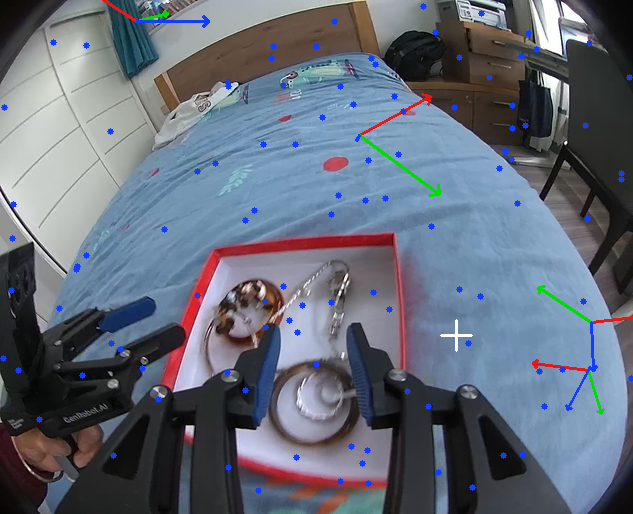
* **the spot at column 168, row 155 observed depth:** 83.5cm
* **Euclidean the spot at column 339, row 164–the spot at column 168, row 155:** 86.6cm
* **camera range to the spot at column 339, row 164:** 37.8cm
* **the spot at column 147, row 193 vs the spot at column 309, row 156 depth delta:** 16.7cm
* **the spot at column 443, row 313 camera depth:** 18.2cm
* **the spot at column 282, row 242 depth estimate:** 24.8cm
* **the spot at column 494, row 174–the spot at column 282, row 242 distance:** 33.6cm
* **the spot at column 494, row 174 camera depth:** 27.9cm
